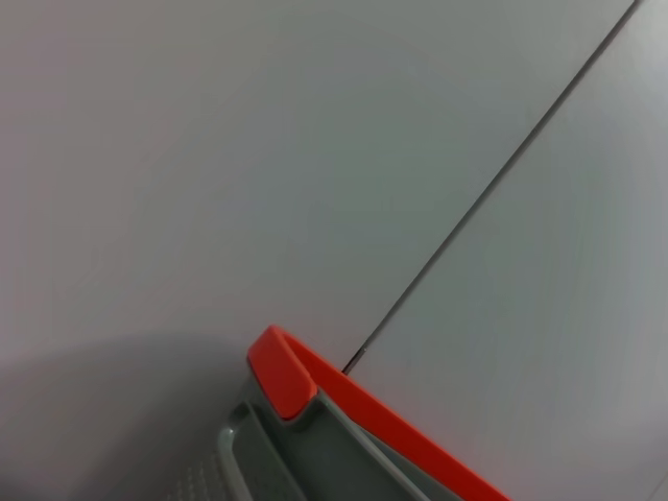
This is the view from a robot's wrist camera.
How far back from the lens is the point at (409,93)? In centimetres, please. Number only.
47.2
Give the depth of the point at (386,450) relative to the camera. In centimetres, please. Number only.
49.0
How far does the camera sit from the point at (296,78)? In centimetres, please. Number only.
43.8
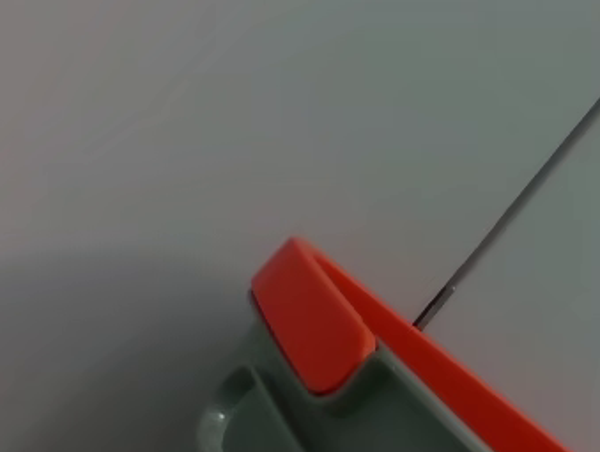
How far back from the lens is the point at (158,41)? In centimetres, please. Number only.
41.3
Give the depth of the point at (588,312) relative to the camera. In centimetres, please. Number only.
50.9
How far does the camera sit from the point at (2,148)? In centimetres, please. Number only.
40.7
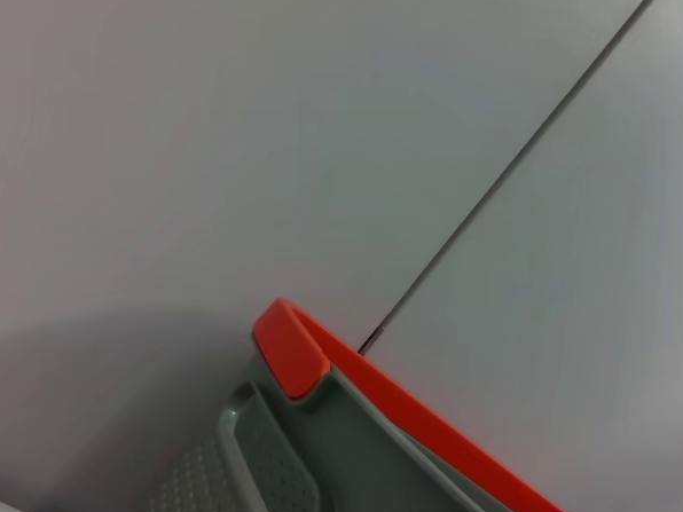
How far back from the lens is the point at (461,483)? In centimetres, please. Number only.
51.4
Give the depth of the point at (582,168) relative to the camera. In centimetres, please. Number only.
52.4
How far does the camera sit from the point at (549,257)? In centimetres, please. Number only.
53.1
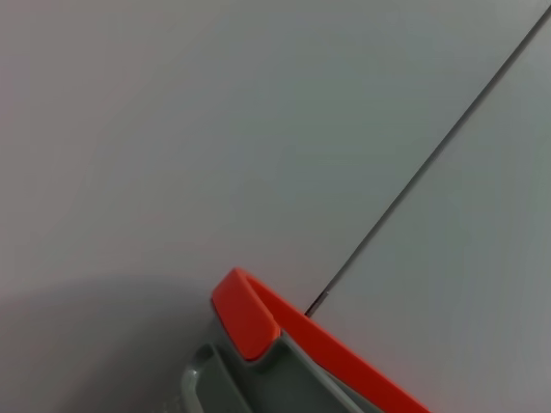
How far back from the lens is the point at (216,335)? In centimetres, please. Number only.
35.3
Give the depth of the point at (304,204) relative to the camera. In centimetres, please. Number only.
47.7
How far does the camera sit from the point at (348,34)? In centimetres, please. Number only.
46.1
